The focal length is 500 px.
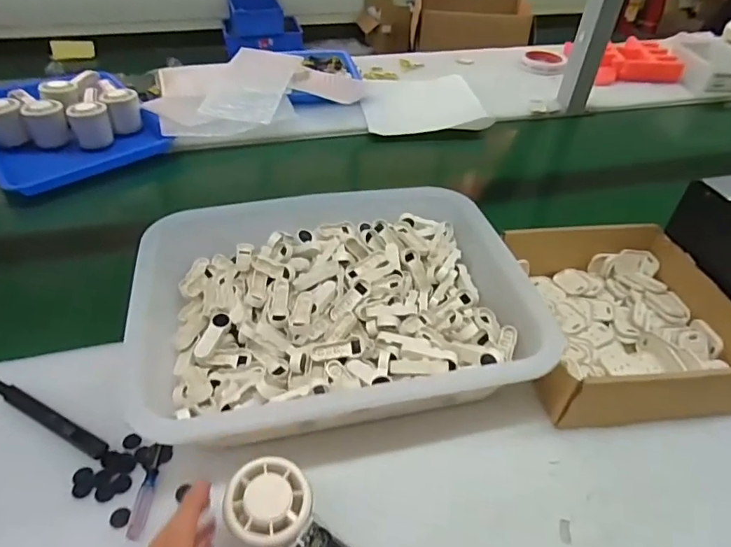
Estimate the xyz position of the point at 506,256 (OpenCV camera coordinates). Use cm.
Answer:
(13.9, -1.8, 49.9)

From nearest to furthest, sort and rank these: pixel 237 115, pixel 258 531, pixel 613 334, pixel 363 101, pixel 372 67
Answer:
1. pixel 258 531
2. pixel 613 334
3. pixel 237 115
4. pixel 363 101
5. pixel 372 67

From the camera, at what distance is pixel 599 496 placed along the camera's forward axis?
0.419m

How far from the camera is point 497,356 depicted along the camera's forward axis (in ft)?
1.401

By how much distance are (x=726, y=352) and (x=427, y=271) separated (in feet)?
0.949

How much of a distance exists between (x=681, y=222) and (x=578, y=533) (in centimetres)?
33.0

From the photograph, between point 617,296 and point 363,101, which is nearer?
point 617,296

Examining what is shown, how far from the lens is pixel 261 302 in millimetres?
478

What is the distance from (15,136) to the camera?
73.4 centimetres

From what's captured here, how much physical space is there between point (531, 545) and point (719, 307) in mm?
300

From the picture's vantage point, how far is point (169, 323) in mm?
457

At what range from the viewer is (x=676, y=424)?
46.2 cm

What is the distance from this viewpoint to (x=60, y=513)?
658 millimetres

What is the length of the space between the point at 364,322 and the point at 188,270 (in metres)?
0.199

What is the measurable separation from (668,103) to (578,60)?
29.3cm

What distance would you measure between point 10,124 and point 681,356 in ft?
3.028

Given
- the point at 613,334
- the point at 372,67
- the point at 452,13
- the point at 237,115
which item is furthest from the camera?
the point at 452,13

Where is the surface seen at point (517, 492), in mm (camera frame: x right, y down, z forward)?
(120, 173, 408)

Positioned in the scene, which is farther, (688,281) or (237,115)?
(237,115)

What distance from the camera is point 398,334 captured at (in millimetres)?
464

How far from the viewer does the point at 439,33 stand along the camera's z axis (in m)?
2.573

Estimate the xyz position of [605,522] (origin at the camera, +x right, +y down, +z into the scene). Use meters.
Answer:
(0.185, 0.192, 0.402)

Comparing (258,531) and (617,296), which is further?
(617,296)
